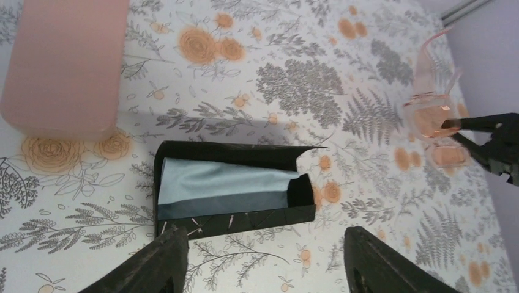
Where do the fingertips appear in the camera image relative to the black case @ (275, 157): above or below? Below.
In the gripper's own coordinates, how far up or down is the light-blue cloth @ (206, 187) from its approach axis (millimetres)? 72mm down.
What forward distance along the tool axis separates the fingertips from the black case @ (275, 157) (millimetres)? Around 170mm.
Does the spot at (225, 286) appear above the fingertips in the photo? No.
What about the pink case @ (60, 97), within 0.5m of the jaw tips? Yes.
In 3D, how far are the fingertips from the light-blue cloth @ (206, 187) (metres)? Around 0.168m.
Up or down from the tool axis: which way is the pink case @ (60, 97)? Up.
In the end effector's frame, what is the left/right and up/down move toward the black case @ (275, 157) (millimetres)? 11mm right, 54mm down.
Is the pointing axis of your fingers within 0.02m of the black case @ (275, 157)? No.
